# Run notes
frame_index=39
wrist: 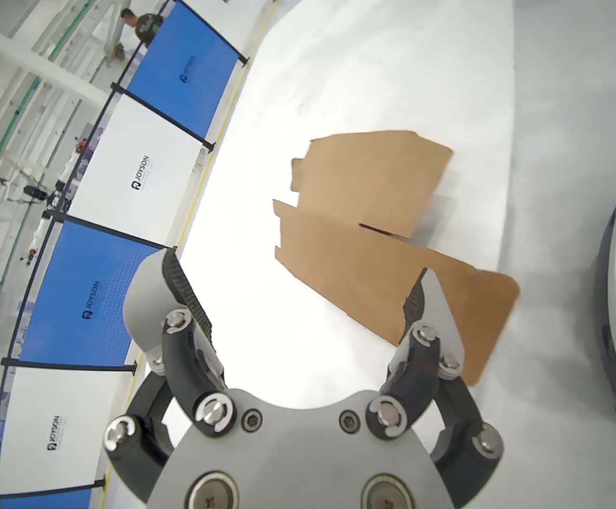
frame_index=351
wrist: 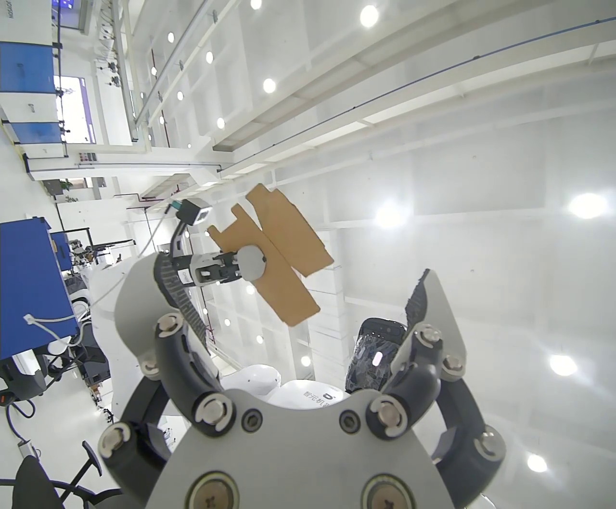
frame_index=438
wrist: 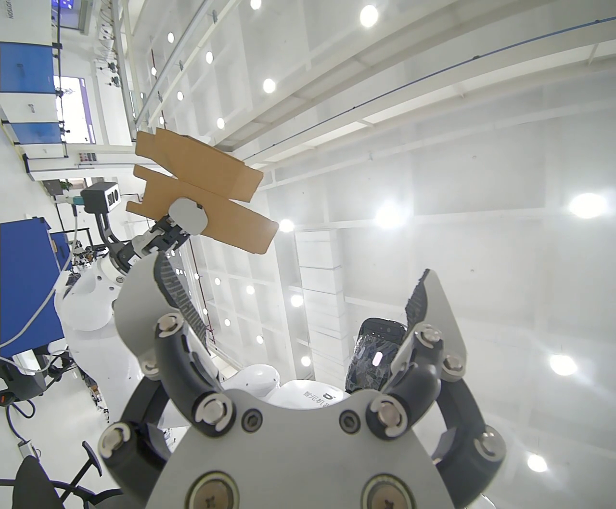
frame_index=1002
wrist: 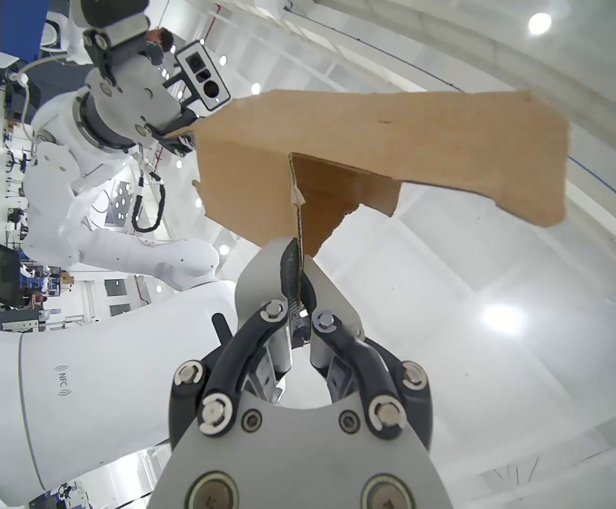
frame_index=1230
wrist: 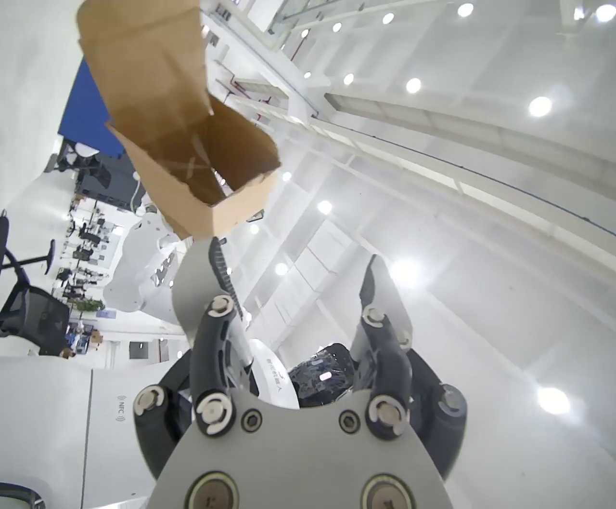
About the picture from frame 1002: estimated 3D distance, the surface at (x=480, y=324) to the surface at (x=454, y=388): 1384 mm
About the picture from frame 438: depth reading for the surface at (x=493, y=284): 4002 mm
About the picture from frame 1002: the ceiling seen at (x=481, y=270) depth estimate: 4143 mm
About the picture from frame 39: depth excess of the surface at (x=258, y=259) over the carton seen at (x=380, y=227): 170 mm
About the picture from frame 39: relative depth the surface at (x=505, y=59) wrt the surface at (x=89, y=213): -2037 mm
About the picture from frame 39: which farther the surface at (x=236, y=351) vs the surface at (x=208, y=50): The surface at (x=208, y=50)
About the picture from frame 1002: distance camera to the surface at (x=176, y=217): 7460 mm
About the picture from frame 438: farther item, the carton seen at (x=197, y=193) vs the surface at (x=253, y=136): The surface at (x=253, y=136)
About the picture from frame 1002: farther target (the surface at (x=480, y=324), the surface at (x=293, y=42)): The surface at (x=293, y=42)
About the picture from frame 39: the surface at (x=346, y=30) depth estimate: 347 mm
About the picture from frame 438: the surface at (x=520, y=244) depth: 3666 mm
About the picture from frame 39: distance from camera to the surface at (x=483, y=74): 179 mm
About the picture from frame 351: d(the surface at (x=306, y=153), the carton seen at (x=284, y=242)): 6029 mm
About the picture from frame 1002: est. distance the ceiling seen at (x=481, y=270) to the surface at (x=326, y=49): 5857 mm
